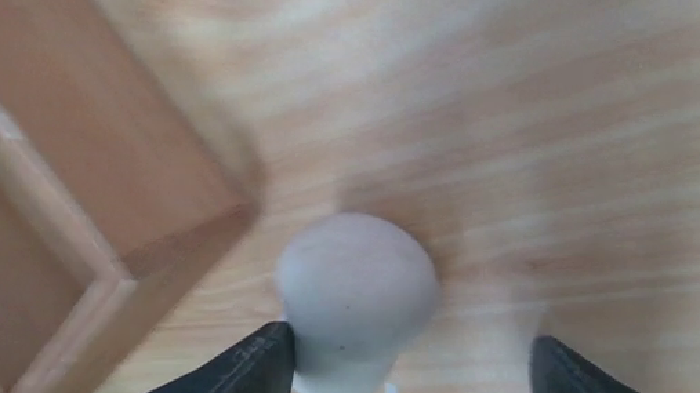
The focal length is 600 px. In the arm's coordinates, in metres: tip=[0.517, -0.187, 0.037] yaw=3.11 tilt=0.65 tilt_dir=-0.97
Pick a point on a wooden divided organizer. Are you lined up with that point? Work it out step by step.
Wooden divided organizer: at (37, 251)
Spot straight below the gripper: (413, 342)
Error right in the image ~ -0.151 m
Error up in the image ~ -0.002 m
Image right, in the arm's axes = (cos(yaw), sin(yaw)) = (cos(3.11), sin(3.11)) = (-1.000, 0.032)
Image up, in the arm's axes = (-sin(yaw), cos(yaw)) = (-0.032, -1.000)
Move = error right * image right + error up * image up = -0.151 * (-1.000, 0.032) + (-0.002) * (-0.032, -1.000) = (0.151, -0.003) m
Target = tip + move = (0.517, -0.187) + (0.151, -0.003) = (0.668, -0.190) m
Length of the move = sqrt(0.151**2 + (-0.003)**2) = 0.151 m
Lined up (within 0.02 m)? 0.151 >= 0.02, so no
